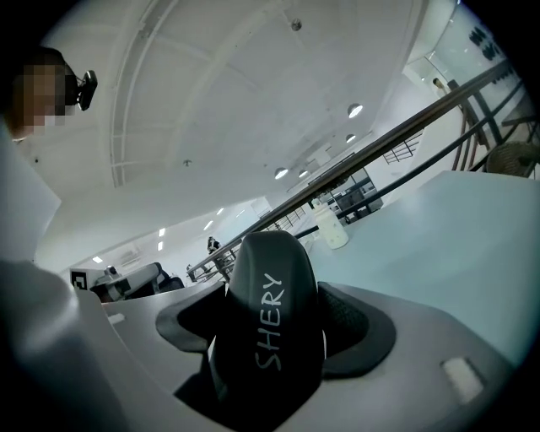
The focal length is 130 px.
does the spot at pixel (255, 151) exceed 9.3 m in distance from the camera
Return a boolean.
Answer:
False
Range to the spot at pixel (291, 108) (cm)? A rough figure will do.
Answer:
329 cm
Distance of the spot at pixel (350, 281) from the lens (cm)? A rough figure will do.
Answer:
26 cm
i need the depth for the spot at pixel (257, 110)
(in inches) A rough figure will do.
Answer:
112 in
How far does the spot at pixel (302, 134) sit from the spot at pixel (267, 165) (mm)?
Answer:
2032 mm
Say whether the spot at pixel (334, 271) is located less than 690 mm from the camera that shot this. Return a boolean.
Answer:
True
